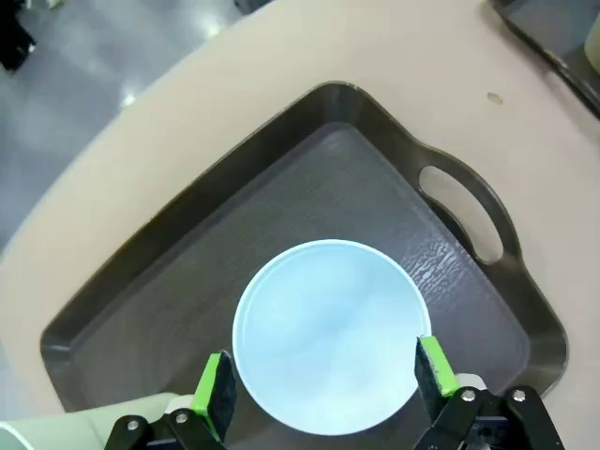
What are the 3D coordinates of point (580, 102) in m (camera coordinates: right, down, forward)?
(0.273, -0.124, 0.231)

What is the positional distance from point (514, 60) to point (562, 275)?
0.203m

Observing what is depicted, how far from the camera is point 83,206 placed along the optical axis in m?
0.315

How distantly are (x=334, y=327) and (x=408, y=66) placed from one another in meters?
0.233

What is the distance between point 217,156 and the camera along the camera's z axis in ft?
0.950

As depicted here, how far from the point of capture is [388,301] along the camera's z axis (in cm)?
18.3

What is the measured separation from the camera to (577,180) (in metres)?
0.222

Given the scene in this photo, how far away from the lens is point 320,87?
0.252 metres

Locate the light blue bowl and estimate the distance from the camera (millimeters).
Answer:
(328,337), 187 millimeters

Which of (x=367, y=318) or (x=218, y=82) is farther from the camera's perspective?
(x=218, y=82)

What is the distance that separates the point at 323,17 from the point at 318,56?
2.21 inches

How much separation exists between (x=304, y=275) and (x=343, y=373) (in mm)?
61

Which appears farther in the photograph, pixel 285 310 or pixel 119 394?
pixel 119 394

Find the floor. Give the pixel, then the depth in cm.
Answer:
(122, 88), 151.0 cm

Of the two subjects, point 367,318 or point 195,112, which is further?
point 195,112

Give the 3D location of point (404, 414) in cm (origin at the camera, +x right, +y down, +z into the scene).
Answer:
(7.6, 13.4, 21.5)

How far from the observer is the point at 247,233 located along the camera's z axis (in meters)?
0.267

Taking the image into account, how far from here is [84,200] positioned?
316 mm

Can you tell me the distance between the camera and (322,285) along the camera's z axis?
19.3 cm
